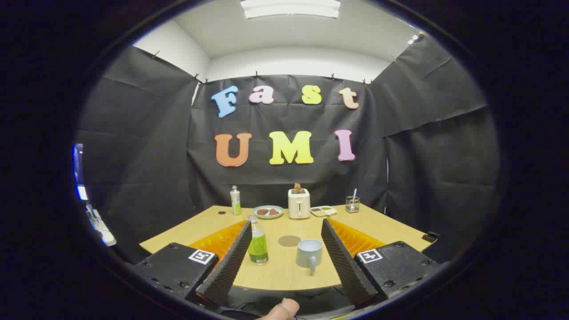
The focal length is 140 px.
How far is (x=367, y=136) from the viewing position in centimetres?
117.6

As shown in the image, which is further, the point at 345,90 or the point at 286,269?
the point at 345,90

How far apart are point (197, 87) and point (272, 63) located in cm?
87.6

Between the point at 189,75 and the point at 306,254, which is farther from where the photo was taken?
the point at 189,75

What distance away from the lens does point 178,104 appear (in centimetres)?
82.5

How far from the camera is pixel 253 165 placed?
1.087 meters

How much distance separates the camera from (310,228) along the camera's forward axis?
2.122 feet

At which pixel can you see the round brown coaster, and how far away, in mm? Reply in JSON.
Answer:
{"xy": [290, 241], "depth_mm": 511}

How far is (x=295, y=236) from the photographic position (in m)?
0.562

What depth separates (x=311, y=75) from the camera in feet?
3.988

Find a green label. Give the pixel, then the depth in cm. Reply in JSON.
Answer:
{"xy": [258, 241], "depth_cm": 33.2}

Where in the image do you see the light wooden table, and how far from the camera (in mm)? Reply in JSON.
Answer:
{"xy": [390, 229], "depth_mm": 463}

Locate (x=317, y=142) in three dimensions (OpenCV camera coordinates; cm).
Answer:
(23.6, -18.8, 114.2)

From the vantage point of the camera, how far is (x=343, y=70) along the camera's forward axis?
1.258 meters

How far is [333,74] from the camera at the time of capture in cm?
123.4

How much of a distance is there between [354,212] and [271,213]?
52.5cm

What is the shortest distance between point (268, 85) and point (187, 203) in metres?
1.403

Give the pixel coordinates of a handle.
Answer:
(312,269)

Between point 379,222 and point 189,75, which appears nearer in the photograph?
point 379,222

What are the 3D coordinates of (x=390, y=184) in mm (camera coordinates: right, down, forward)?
(951, 231, 1074)

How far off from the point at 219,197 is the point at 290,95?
3.892 ft
